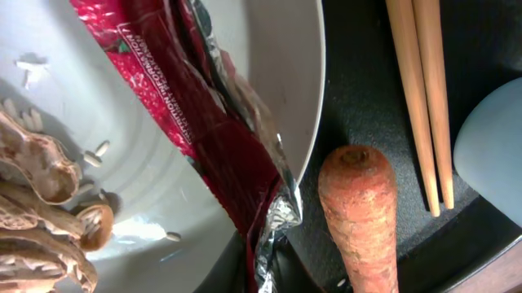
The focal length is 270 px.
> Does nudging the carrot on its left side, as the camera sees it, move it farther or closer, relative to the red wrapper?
farther
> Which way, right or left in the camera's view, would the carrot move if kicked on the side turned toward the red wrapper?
right
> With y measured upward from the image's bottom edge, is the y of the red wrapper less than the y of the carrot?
no
